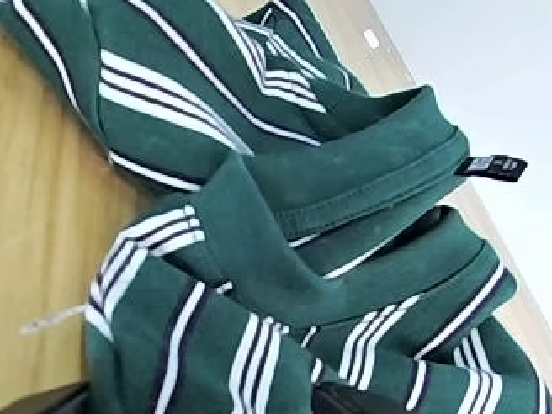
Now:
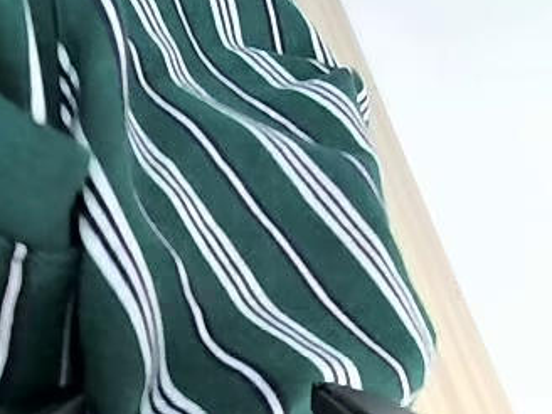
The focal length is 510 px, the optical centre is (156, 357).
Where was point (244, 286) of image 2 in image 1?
out of view
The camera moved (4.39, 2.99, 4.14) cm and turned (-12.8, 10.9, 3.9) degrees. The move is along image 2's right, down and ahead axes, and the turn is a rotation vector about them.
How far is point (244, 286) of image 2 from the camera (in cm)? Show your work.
Match in image 1: out of view, so can't triangulate
Depth ≈ 14.1 cm
